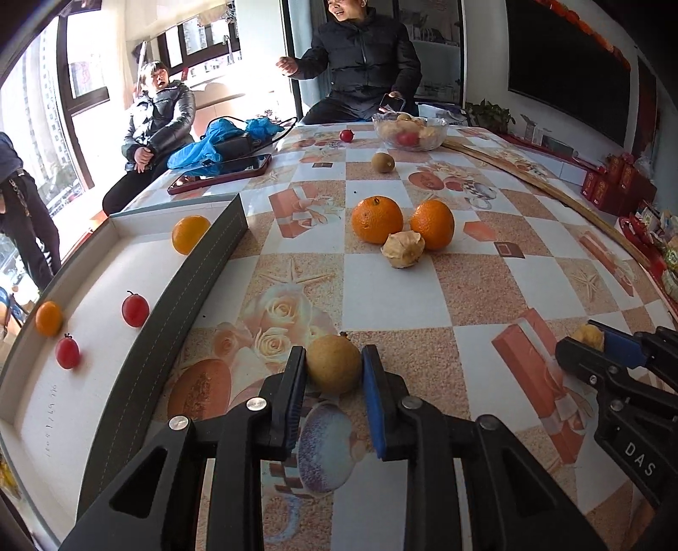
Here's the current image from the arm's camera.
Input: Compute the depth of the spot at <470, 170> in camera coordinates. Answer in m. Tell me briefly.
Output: The spot at <470, 170> sits 0.296 meters from the camera.
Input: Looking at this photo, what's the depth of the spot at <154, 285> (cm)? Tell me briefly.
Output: The z-distance from the camera to the spot at <154, 285> is 17.8 centimeters.
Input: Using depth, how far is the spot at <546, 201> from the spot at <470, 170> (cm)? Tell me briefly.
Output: The spot at <546, 201> and the spot at <470, 170> are 11.5 centimeters apart.
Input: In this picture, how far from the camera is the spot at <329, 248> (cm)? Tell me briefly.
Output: The camera is separated from the spot at <329, 248> by 19.2 centimeters.
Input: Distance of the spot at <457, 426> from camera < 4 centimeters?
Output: no
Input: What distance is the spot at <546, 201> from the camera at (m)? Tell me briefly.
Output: The camera is separated from the spot at <546, 201> by 0.240 meters.
